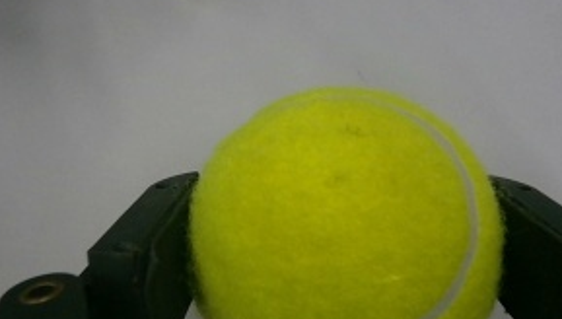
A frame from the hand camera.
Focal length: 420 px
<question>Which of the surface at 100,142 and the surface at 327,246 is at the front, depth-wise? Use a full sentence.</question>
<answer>Between the surface at 100,142 and the surface at 327,246, the one closer to the camera is the surface at 327,246.</answer>
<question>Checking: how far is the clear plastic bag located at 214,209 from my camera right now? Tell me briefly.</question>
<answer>I can't see the clear plastic bag here.</answer>
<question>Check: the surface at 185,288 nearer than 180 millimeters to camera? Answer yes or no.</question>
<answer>yes</answer>
